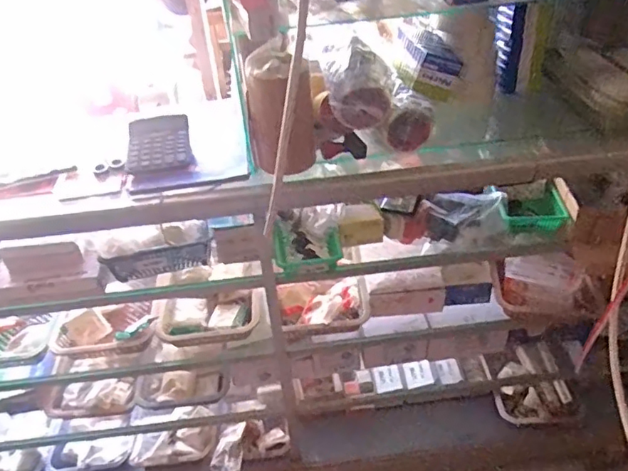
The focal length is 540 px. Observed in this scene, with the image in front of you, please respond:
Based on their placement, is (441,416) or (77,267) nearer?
(77,267)

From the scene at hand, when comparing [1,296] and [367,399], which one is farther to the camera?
[367,399]

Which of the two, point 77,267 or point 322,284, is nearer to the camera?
point 77,267

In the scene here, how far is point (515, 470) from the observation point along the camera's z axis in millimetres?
1588

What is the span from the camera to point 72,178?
1.036m

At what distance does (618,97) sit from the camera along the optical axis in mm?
1018

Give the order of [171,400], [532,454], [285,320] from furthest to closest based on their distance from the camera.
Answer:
[532,454] > [171,400] > [285,320]

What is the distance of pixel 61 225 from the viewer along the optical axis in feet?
3.284

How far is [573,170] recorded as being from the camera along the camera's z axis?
1.045 meters

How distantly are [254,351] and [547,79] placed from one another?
0.949 meters

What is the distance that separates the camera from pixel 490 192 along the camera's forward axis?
1.157 m

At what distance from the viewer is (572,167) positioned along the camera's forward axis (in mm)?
1032

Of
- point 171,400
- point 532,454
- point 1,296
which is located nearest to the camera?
point 1,296

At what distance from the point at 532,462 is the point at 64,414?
4.247 feet

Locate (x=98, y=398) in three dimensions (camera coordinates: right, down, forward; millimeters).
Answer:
(-548, 415, 1384)

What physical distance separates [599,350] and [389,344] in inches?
22.78

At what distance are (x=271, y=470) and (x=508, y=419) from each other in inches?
27.63

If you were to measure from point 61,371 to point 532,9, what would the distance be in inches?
54.32

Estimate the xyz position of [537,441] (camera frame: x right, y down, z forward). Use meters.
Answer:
(0.645, 0.594, 1.568)

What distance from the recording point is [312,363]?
1477mm

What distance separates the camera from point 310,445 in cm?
158.5

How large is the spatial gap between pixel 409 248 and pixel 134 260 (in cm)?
63.9

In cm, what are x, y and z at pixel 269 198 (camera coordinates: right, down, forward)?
(-8.2, -6.8, 100.5)
